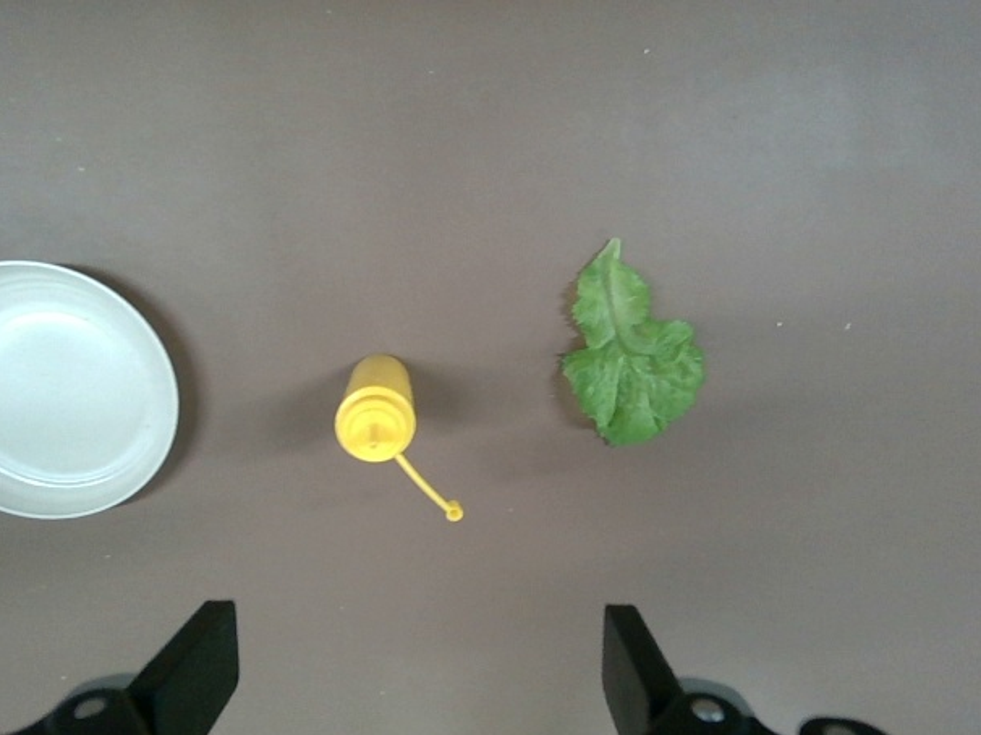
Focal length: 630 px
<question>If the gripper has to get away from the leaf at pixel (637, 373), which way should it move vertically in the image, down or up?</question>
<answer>down</answer>
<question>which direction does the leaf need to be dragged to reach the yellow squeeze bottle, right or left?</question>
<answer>left</answer>
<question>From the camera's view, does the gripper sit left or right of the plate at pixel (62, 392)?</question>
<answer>right</answer>
